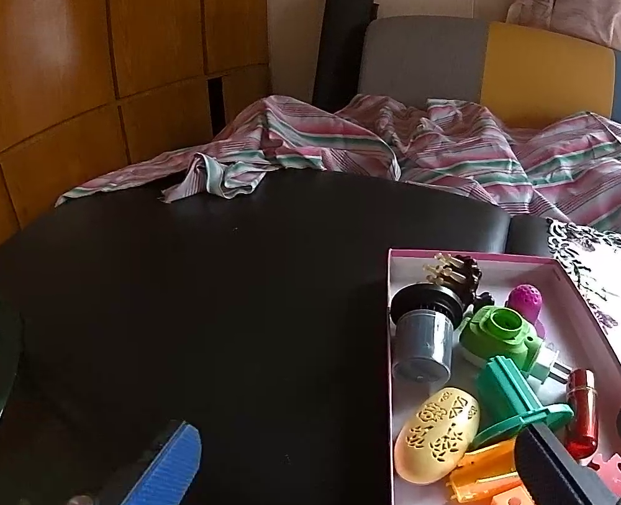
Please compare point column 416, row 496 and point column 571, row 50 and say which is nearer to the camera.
Point column 416, row 496.
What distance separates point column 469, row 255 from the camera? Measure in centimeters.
36.7 centimeters.
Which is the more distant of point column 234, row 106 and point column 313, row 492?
Point column 234, row 106.
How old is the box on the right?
I can't tell its age from the photo.
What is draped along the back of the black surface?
A striped cloth
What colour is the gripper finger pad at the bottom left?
It is blue.
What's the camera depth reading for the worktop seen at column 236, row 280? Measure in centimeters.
41.5 centimeters.
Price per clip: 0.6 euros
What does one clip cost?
One clip costs 0.6 euros.
